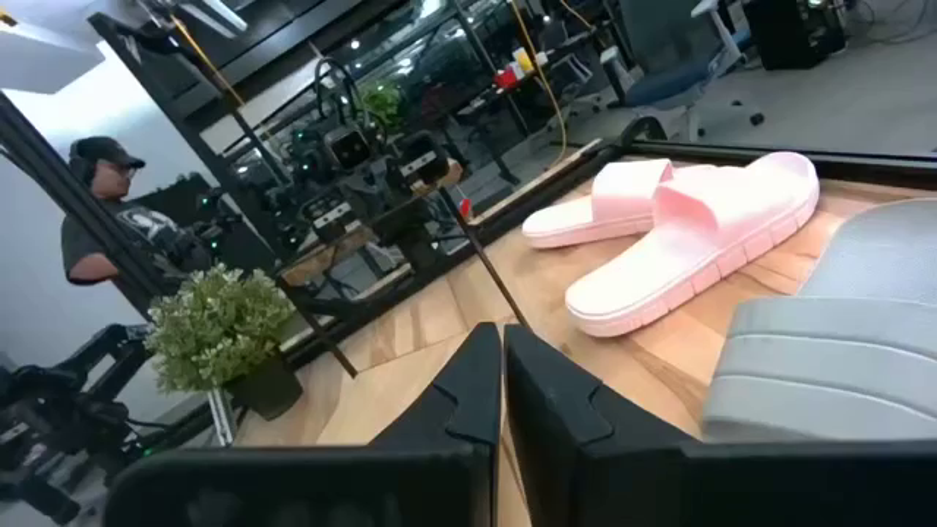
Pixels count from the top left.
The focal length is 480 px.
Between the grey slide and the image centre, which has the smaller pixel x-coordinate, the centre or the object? the centre
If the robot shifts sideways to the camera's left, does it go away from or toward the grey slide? away from
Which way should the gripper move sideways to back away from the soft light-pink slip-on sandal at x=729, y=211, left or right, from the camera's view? left
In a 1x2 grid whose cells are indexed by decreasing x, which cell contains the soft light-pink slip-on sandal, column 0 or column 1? column 0
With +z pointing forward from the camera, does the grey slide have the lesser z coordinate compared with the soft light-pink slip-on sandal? yes
